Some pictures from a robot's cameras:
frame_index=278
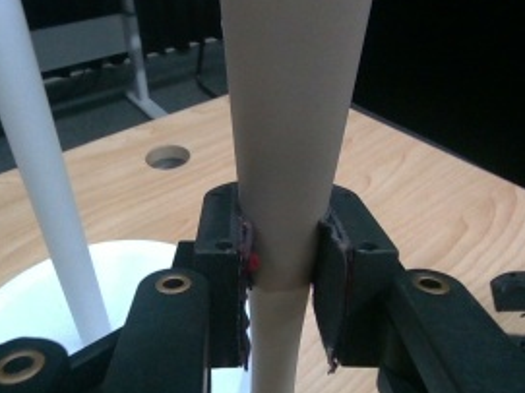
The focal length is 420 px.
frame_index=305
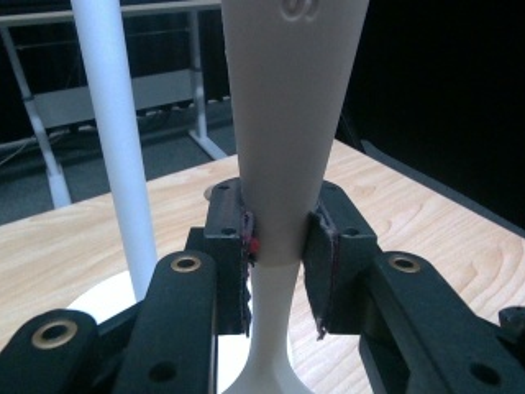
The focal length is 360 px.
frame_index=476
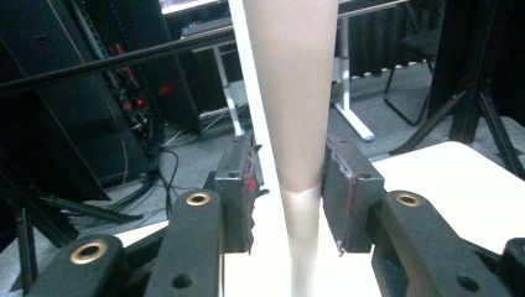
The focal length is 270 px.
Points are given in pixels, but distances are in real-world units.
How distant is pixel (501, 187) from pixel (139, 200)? It comes to 1.48 meters.
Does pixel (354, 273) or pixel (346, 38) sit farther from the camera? Pixel (346, 38) is further.
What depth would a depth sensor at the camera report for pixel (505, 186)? I'd estimate 0.43 meters.
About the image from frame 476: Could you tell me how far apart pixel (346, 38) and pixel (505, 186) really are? Looks like 1.31 meters.
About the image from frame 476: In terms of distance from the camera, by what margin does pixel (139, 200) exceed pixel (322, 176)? Depth difference is 1.36 meters.
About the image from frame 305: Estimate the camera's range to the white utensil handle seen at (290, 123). Somewhere near 0.07 meters.
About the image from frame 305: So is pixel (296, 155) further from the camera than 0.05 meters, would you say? yes
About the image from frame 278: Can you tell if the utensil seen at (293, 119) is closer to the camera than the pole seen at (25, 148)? yes
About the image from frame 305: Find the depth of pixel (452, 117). The depth is 1.41 meters.
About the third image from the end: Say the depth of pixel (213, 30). About 2.41 meters.
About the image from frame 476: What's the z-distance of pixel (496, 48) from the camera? Depth: 1.09 meters.
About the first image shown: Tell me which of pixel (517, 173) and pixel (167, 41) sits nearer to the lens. Pixel (517, 173) is nearer the lens.
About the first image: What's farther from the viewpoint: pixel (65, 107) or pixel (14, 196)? Pixel (65, 107) is the more distant one.
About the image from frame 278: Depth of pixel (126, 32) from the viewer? 1.58 meters, roughly.
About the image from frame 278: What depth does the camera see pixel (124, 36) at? Roughly 1.60 meters from the viewpoint.
